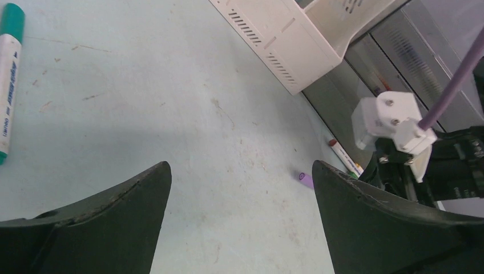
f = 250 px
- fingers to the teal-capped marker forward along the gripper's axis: 9.6 cm
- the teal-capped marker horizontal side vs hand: left
